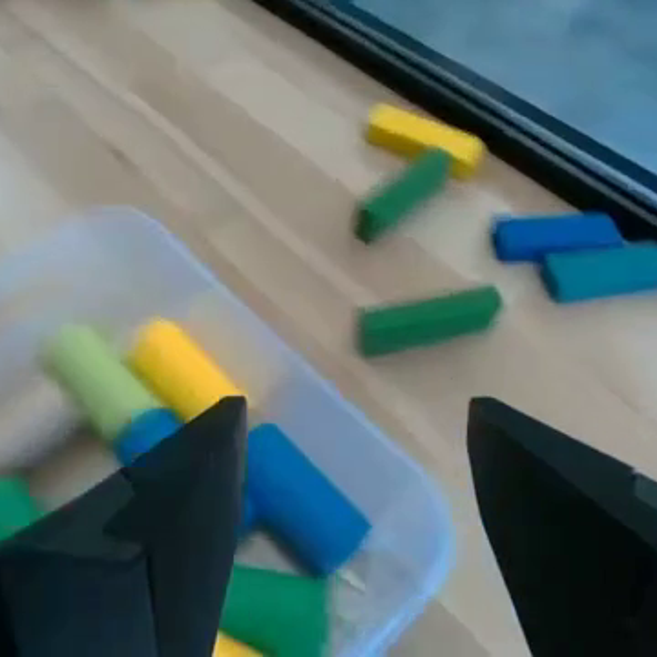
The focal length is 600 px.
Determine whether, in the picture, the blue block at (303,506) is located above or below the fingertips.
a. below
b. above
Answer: a. below
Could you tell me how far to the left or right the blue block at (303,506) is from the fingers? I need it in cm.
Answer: left 1.3 centimetres
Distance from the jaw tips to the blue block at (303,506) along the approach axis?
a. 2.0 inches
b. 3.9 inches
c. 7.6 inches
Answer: b. 3.9 inches
